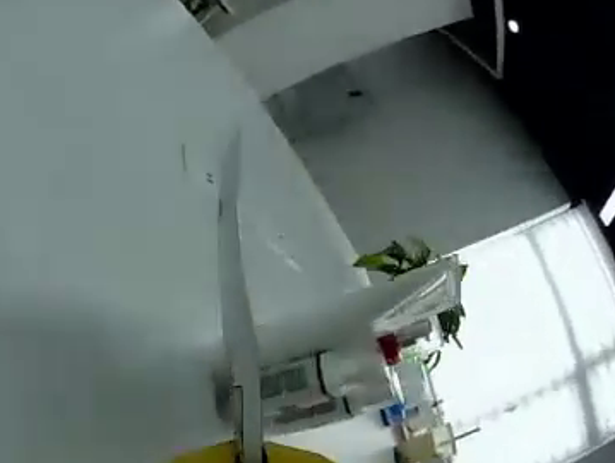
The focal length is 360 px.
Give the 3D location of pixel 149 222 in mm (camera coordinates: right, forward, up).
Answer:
(-113, 244, 9)

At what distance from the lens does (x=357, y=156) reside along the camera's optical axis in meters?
2.967

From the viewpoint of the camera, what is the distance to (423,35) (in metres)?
3.333

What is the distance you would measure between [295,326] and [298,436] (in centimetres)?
18.7

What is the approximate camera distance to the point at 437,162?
2.756 meters

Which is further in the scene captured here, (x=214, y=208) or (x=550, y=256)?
(x=550, y=256)

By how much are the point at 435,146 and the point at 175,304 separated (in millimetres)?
2929

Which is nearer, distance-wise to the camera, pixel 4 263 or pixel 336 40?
pixel 4 263

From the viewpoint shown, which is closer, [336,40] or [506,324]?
[506,324]

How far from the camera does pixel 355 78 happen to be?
10.798 ft

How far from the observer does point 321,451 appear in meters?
0.369

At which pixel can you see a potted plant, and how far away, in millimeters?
(401, 259), 1102 millimeters

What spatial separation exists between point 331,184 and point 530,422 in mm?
2350

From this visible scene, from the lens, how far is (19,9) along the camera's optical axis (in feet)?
0.554

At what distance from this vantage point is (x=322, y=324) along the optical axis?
0.216 metres

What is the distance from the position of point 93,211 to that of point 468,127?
3.143 m

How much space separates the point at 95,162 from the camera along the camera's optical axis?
0.208 m

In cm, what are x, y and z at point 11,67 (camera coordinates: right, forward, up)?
(-17.4, 15.1, 11.1)
